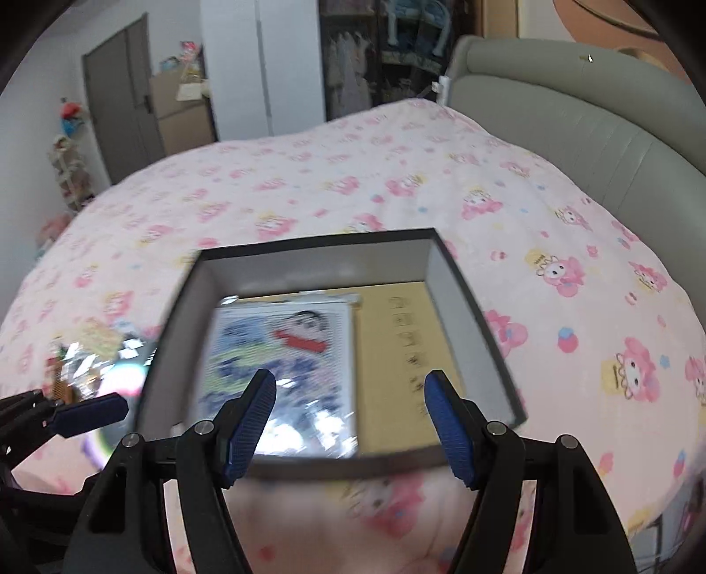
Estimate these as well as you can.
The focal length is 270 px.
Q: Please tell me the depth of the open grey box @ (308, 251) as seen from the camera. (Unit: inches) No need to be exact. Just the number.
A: 12
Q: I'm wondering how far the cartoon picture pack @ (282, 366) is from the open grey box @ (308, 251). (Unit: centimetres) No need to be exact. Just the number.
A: 13
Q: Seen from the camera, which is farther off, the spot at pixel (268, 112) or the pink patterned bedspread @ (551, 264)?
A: spot at pixel (268, 112)
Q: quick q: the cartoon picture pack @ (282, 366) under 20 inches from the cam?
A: yes
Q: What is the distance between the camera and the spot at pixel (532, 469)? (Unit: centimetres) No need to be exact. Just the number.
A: 6
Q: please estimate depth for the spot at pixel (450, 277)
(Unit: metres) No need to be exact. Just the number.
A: 0.27
